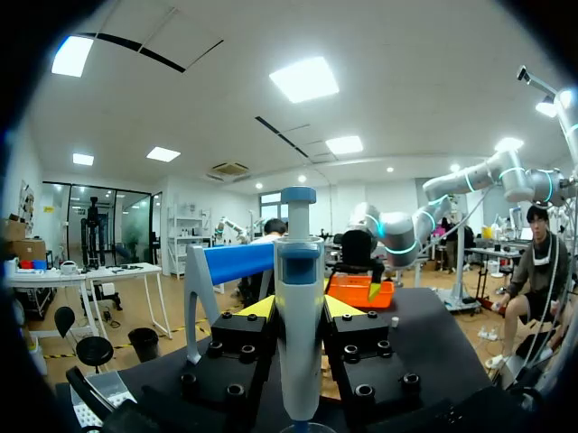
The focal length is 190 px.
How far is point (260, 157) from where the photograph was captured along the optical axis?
379.0cm

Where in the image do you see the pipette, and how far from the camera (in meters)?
(298, 344), 0.081 meters

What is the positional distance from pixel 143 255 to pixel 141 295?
2.808 m

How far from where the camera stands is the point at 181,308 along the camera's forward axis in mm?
2144

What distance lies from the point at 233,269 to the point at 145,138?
345.2 cm

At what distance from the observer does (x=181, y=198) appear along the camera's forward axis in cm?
428.9

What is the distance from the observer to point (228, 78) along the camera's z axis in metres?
1.501

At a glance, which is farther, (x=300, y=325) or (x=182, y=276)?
(x=182, y=276)

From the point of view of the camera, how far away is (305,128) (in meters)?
2.730

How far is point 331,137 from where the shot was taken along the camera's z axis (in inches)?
119.24

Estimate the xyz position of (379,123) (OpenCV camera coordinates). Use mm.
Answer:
(1245, -1570, 2442)

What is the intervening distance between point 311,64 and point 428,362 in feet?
6.920

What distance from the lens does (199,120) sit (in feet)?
7.159

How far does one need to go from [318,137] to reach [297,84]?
1.462 metres

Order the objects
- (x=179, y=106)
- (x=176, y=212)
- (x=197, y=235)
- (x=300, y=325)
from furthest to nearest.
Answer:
(x=197, y=235) > (x=176, y=212) > (x=179, y=106) > (x=300, y=325)

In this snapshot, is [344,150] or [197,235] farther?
[197,235]

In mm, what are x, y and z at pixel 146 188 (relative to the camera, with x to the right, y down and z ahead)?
(-4605, -1142, 4405)

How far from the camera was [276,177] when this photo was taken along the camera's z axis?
4.900 meters
